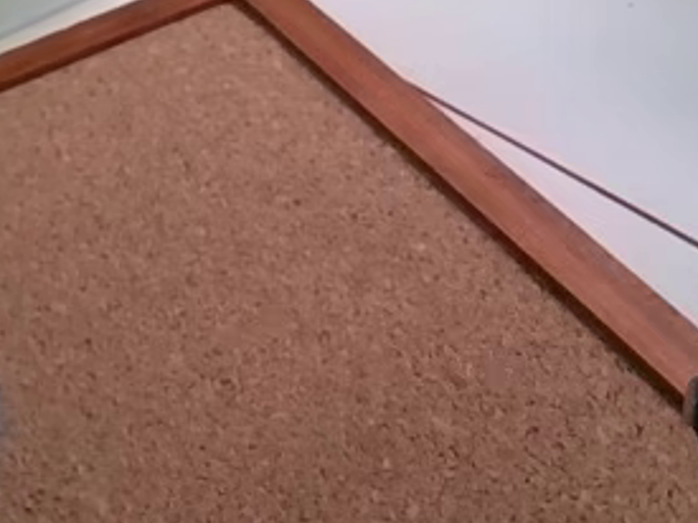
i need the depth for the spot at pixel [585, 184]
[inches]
about 12.2 in
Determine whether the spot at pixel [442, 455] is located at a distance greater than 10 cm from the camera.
yes
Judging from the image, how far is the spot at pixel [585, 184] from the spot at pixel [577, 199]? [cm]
about 0.8 cm
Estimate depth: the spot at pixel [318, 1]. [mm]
about 381 mm
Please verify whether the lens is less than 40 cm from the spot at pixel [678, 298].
yes
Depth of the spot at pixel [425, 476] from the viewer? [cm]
about 22.3 cm
